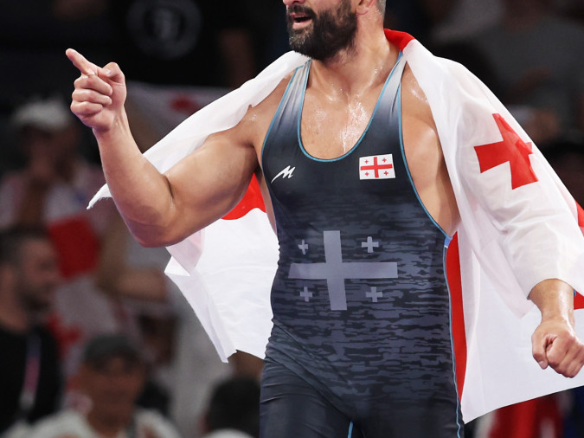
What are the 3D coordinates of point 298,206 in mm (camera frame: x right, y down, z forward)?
(17, -35, 7683)

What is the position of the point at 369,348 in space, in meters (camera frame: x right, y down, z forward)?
(0.21, 0.35, 7.54)

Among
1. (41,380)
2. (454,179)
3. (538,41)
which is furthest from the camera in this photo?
(538,41)

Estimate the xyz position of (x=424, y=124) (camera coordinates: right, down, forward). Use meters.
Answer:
(0.37, -0.27, 7.76)

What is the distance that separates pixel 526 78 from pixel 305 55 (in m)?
9.21

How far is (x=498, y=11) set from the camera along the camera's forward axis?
59.2ft

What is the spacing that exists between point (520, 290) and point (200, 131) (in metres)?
1.06

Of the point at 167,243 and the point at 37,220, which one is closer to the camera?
the point at 167,243

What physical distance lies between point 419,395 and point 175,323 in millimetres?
8105

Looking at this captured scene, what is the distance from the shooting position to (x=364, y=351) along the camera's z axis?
7.53m

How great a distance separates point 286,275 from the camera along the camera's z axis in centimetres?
779

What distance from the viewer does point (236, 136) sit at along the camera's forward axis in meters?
8.09

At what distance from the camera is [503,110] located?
7.84 m

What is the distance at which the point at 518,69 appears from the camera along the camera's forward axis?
17.2 meters

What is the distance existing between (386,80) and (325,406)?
1004 mm

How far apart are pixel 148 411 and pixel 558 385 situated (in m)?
5.90

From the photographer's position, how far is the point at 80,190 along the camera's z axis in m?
16.3

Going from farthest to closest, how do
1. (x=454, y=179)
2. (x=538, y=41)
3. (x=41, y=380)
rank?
1. (x=538, y=41)
2. (x=41, y=380)
3. (x=454, y=179)

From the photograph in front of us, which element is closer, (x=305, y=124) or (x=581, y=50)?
(x=305, y=124)

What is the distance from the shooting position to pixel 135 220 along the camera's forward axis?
24.9ft

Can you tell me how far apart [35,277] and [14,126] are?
352cm

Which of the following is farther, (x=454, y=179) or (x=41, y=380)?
(x=41, y=380)

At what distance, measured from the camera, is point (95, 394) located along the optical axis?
1340cm
